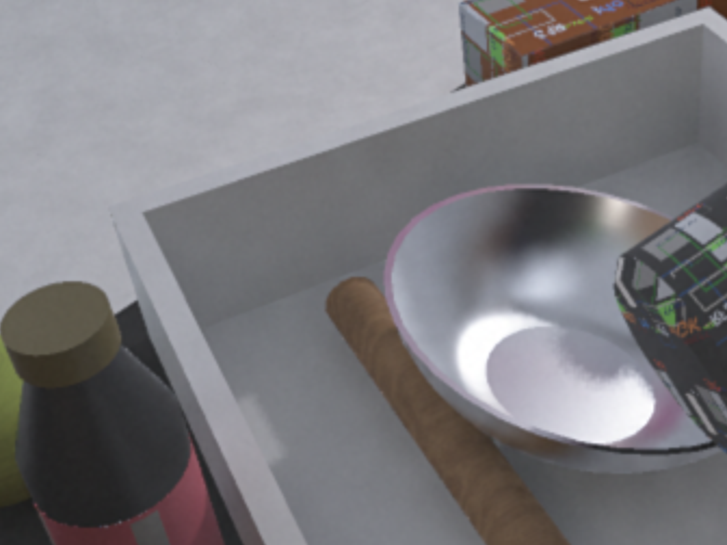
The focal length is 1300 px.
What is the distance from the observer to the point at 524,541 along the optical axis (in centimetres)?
46.1

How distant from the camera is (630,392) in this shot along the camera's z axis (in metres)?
0.528

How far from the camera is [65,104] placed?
7.557 ft

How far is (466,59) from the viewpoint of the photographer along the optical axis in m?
0.666

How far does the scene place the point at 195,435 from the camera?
0.552 m

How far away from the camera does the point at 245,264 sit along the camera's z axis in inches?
23.28
